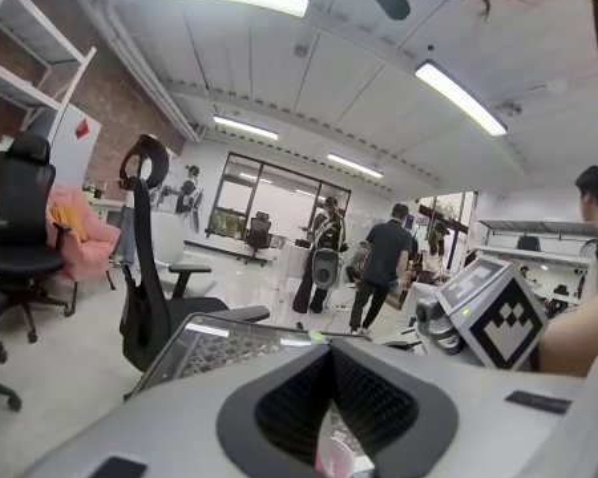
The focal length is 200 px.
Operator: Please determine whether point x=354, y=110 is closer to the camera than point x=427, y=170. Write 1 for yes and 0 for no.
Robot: 1
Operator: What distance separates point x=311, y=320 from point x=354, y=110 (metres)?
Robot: 2.70 m.
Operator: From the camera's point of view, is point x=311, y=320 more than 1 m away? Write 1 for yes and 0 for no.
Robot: 1
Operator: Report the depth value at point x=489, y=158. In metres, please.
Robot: 2.02 m.
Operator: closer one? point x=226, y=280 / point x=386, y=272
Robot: Point x=386, y=272.
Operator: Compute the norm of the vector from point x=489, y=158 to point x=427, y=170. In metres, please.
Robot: 1.25 m.
